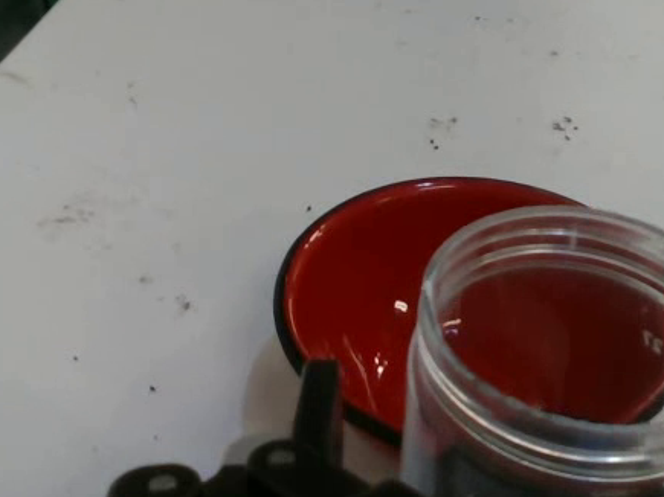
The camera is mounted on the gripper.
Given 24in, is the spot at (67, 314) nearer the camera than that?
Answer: yes
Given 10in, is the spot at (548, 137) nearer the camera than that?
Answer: no
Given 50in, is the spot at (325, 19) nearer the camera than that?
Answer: yes
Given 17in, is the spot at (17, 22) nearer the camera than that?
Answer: no
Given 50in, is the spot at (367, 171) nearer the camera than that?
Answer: yes
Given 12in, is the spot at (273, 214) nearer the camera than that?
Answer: no
